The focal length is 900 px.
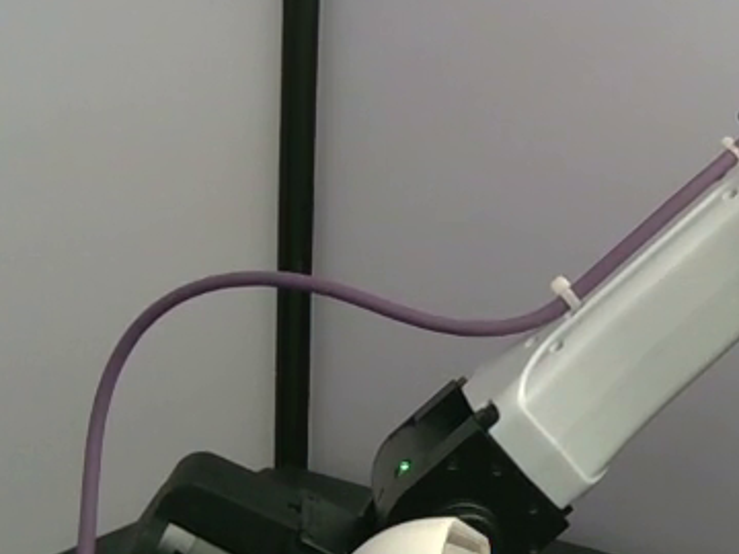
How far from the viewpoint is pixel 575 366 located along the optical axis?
33.7 centimetres

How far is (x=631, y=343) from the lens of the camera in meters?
0.337

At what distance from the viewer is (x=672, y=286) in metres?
0.335

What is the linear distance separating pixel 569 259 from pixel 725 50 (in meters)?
0.253

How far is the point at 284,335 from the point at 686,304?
80.5 centimetres

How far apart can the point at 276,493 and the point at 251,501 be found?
0.063ft

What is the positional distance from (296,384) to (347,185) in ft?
0.821

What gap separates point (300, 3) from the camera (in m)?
1.034

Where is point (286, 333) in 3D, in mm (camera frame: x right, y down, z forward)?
(-93, 68, 1106)

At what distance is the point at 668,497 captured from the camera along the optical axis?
0.851 metres

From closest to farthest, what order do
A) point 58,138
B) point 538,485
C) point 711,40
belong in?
1. point 538,485
2. point 711,40
3. point 58,138

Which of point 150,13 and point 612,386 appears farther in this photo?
point 150,13

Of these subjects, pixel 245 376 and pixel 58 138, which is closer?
pixel 58 138

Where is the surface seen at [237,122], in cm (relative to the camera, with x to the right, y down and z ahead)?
(-13.5, -16.5, 101.2)

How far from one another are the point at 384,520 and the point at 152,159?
66.0cm

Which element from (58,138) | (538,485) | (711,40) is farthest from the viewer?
(58,138)

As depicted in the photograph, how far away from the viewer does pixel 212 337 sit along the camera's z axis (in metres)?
1.026

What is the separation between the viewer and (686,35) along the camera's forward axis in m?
0.800

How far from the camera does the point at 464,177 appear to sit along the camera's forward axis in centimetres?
95.9

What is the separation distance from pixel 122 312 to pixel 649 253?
2.211 feet

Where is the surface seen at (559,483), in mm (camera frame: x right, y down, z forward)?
(73, 79, 335)

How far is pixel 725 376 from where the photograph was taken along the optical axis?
2.633ft

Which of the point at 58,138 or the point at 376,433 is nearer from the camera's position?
the point at 58,138
